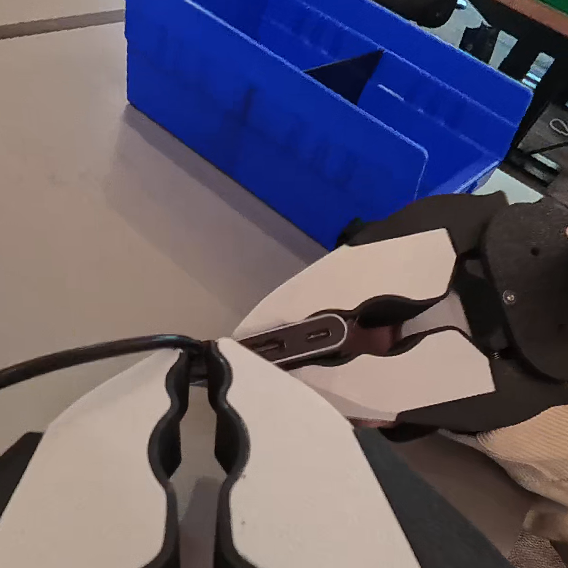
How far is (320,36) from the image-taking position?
1.851 feet

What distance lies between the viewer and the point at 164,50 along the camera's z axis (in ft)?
1.40

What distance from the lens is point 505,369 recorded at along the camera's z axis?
0.20 metres

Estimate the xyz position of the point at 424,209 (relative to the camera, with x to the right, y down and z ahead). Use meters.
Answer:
(0.051, -0.024, 0.212)

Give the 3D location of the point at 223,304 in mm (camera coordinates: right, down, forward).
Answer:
(-42, 18, 332)

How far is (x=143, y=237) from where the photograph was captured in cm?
35.3

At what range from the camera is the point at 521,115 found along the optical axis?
1.633 feet

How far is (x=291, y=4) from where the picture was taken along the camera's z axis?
1.872ft

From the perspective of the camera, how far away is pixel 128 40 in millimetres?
445

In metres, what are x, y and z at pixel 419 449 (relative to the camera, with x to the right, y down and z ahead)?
(0.080, 0.103, 0.299)

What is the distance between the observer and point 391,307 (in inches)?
7.81

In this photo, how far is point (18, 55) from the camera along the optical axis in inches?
18.80
